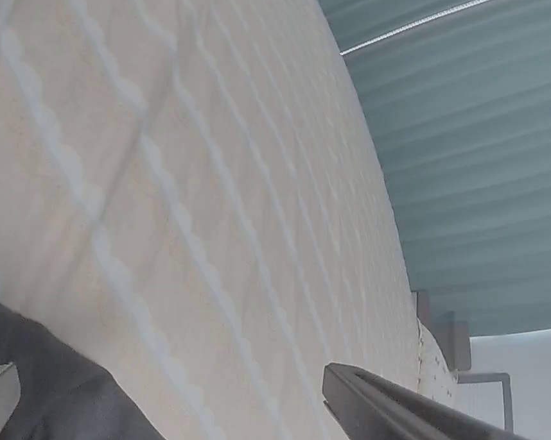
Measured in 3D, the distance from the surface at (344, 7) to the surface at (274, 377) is 1548 mm.
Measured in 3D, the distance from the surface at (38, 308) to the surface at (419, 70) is 1652 mm.
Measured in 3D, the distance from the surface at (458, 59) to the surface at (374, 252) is 1041 mm.
